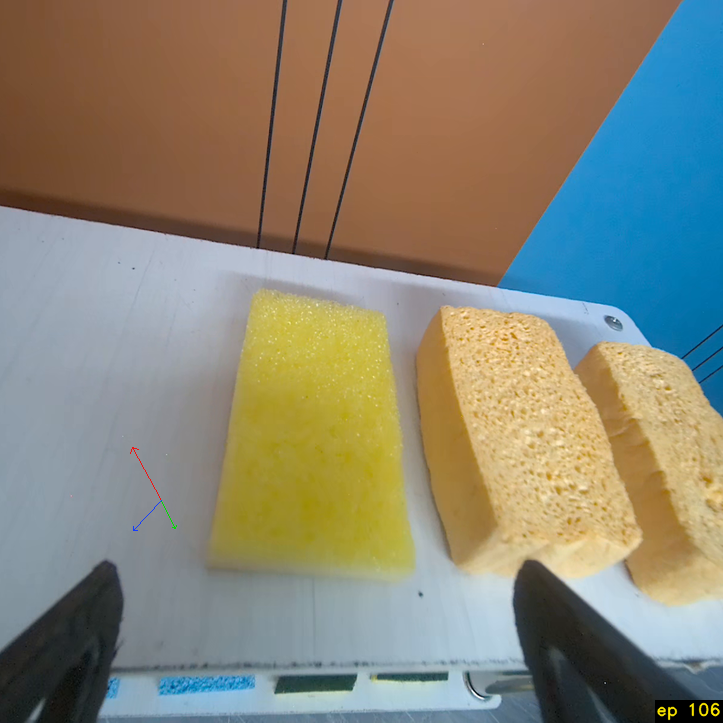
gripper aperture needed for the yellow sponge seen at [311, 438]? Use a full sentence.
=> The width across the yellow sponge seen at [311, 438] works out to 6.6 centimetres.
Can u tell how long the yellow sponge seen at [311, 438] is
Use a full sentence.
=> A ruler laid along the yellow sponge seen at [311, 438] would read about 11.6 centimetres.
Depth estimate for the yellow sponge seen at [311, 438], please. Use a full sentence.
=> The distance from the camera to the yellow sponge seen at [311, 438] comes out to 15.2 centimetres.
